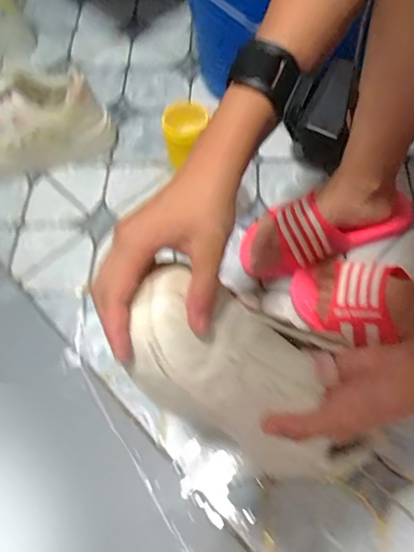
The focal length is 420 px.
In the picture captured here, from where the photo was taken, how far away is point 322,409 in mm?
290

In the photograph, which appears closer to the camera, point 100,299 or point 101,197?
point 100,299

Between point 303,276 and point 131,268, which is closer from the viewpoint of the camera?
point 131,268

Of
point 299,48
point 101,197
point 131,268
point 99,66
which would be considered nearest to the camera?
point 131,268

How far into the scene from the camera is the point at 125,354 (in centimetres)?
27.3

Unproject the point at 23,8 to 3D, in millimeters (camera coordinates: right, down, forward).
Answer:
(-306, -454, 778)

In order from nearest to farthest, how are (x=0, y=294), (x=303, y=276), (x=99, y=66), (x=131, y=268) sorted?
(x=131, y=268)
(x=303, y=276)
(x=0, y=294)
(x=99, y=66)

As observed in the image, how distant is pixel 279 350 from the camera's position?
30.5 centimetres

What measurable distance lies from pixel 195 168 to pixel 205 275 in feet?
0.224

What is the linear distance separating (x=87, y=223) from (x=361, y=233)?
35.8 centimetres

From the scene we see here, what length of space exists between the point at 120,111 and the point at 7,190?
0.686 feet

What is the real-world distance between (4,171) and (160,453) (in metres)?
0.445

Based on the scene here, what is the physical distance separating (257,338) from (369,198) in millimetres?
263

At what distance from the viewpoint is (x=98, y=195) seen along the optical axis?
608 millimetres

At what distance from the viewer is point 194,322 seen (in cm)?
26.4

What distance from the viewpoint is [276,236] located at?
512 mm

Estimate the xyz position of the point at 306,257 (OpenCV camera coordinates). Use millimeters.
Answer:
(120, -22, 496)

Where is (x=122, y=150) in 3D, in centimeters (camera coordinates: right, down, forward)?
(-12.1, -18.5, 65.1)

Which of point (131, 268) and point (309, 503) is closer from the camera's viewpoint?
point (131, 268)

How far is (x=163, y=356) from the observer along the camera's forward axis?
274mm

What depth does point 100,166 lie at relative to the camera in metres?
0.633

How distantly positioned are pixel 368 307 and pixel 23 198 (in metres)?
0.481

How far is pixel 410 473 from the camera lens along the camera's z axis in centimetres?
39.0
